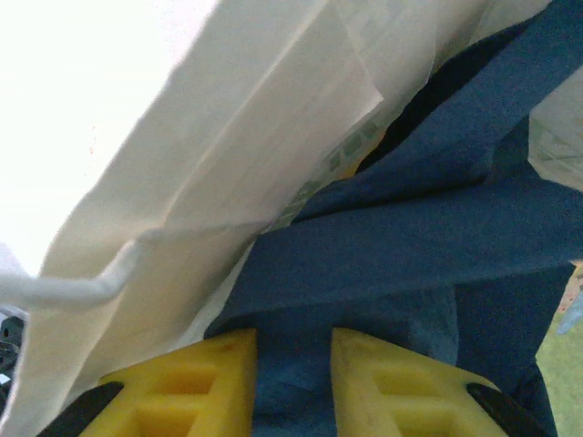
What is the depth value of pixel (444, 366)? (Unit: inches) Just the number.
2.8

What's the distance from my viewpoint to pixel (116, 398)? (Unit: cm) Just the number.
6.0

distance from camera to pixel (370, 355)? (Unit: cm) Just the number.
7.5

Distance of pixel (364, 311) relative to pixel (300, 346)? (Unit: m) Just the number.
0.020

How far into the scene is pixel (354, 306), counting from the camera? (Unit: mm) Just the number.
88

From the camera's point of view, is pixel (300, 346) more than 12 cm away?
No.

